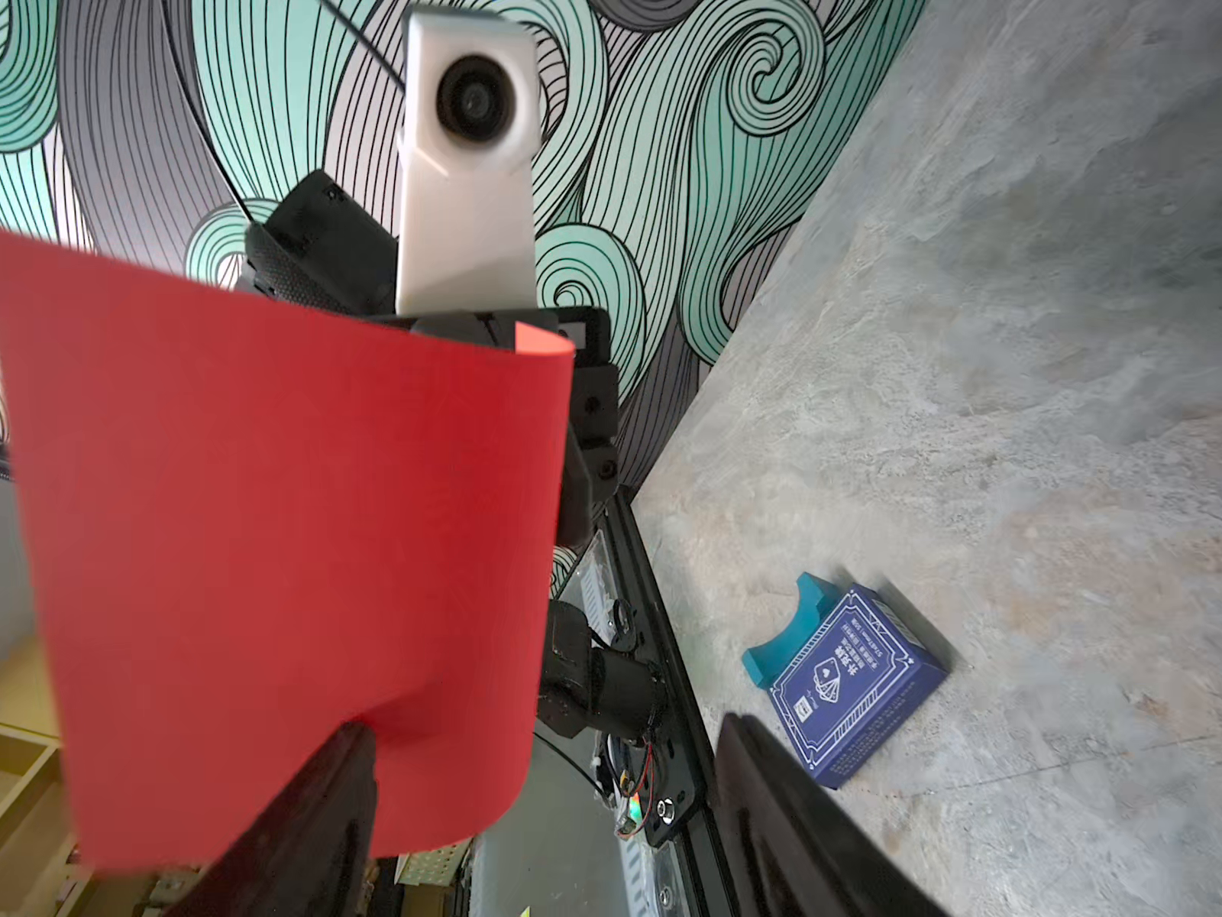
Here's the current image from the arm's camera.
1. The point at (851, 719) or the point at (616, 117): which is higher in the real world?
The point at (616, 117).
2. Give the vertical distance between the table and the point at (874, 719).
~1.5 centimeters.
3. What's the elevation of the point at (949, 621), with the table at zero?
~0.0 centimeters.
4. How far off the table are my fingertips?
~23.6 centimeters.
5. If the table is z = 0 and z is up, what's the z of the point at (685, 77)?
~15.7 centimeters.
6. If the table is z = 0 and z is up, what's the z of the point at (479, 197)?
~28.5 centimeters.
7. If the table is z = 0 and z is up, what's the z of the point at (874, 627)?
~1.9 centimeters.
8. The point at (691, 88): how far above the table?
~14.7 centimeters.
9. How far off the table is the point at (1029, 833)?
~0.0 centimeters.
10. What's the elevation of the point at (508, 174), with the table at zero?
~27.9 centimeters.
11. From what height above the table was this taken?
~27.4 centimeters.
